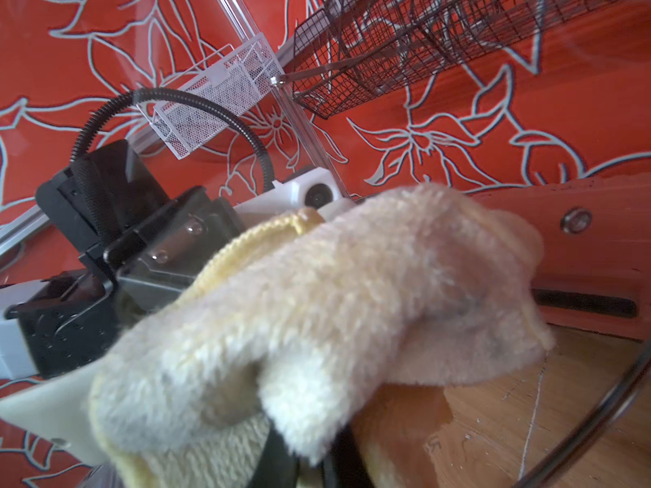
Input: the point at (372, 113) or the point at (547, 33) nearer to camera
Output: the point at (547, 33)
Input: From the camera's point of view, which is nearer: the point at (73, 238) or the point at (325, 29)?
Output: the point at (73, 238)
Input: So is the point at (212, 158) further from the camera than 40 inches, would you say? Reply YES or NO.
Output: NO
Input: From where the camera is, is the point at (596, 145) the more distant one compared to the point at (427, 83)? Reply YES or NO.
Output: NO
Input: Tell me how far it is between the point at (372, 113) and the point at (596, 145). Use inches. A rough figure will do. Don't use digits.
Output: fourteen inches
